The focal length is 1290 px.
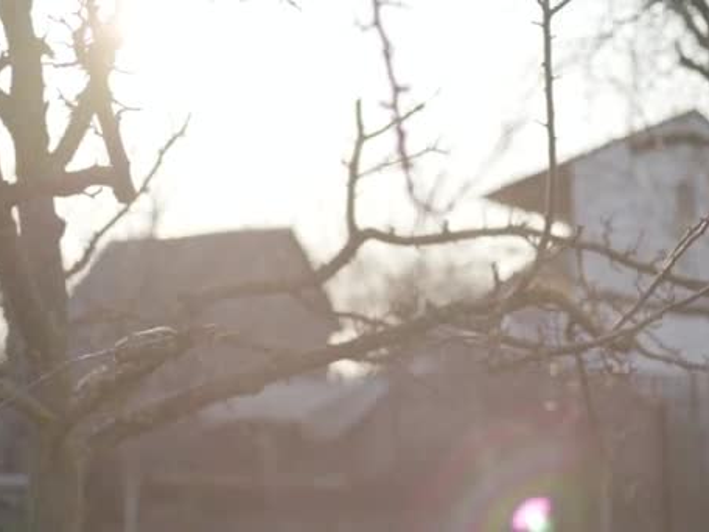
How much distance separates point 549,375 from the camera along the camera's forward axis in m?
6.59

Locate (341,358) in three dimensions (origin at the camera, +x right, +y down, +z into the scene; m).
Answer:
(-0.05, 0.36, 5.00)

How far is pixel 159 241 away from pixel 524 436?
29.2ft

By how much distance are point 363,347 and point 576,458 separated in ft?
42.7

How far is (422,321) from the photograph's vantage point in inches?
191

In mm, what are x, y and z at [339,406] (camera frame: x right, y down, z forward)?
(-389, 3699, 33841)

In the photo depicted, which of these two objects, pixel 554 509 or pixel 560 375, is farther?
pixel 554 509

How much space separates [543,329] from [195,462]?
2618 centimetres

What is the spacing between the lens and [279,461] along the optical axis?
110 ft

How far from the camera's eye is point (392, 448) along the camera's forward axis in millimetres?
33296

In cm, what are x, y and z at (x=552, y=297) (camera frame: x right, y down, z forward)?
(82, 13, 531)

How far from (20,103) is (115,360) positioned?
1117 mm

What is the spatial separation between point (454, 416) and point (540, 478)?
931 cm

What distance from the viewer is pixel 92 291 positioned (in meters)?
31.2

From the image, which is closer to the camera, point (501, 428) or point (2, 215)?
point (2, 215)

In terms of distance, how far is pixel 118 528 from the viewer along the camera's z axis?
82.3 feet

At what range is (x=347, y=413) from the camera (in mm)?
33250

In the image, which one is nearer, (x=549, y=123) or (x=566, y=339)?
(x=549, y=123)

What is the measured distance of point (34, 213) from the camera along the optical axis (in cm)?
532

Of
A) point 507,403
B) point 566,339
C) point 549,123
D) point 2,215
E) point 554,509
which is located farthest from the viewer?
point 507,403

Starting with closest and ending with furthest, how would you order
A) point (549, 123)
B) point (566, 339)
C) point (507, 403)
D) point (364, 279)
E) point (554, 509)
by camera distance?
point (549, 123), point (566, 339), point (554, 509), point (507, 403), point (364, 279)

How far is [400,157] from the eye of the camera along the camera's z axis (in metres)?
4.08

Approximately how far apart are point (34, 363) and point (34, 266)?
472 millimetres
